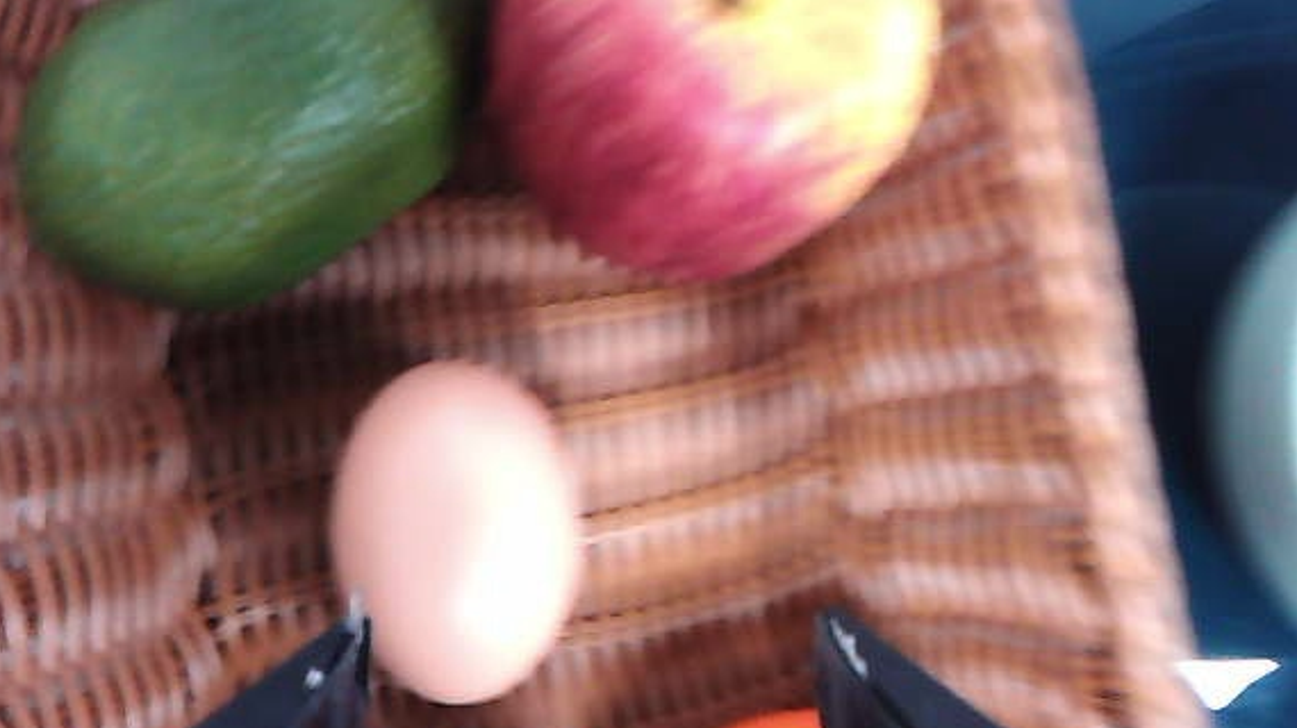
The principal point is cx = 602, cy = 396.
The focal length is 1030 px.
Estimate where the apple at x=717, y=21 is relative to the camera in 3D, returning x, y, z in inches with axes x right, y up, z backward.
(0.6, 2.1, -5.8)
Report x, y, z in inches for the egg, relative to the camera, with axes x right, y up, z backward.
(-1.0, -0.7, -6.8)
